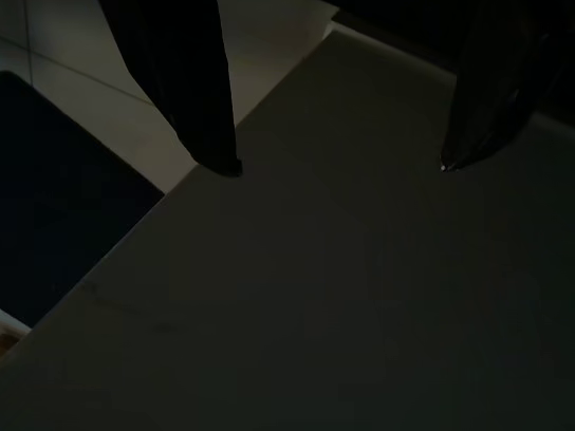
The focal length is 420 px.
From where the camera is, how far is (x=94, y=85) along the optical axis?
0.88 metres

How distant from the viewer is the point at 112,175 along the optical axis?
97.0cm

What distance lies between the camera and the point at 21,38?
87.2cm

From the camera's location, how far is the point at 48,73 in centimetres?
89.3

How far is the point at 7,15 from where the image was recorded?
85.7 cm

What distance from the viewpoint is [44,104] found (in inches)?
36.26

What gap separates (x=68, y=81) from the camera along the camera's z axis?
0.89 metres

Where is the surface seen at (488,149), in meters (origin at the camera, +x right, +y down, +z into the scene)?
(0.045, -0.015, 0.092)

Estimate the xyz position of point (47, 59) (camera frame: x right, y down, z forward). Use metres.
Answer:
(-0.495, -0.322, 0.880)

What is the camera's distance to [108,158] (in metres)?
0.95

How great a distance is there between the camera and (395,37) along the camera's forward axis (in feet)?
2.09

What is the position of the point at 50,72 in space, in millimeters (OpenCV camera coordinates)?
(-494, -299, 890)
